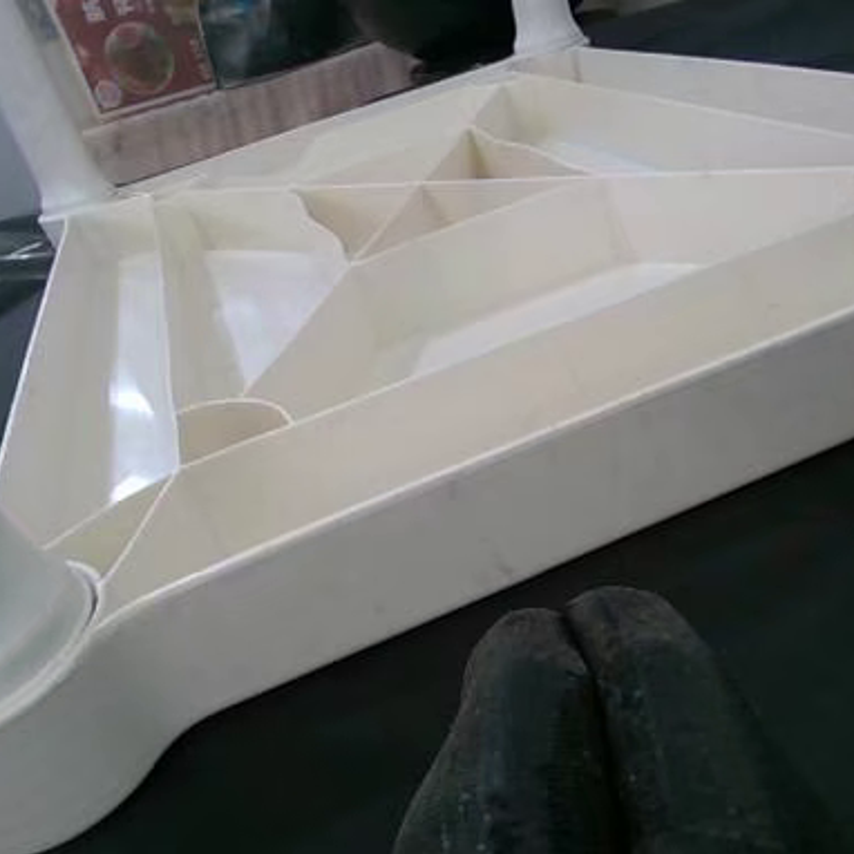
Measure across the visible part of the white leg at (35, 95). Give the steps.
Actual size ≈ 3.4 cm
Edges: (2, 111), (55, 87)
Size in pixels = √((55 - 2)² + (111 - 87)²) = 58 px
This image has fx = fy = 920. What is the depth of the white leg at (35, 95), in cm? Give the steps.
Distance = focal length · actual size / size in pixels = 920 · 3.4 / 58 = 53.9 cm
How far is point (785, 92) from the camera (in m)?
0.349
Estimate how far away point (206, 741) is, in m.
0.194
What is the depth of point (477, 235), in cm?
31.6
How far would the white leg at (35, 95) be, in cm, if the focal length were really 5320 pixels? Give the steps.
Distance = focal length · actual size / size in pixels = 5320 · 3.4 / 58 = 311.9 cm
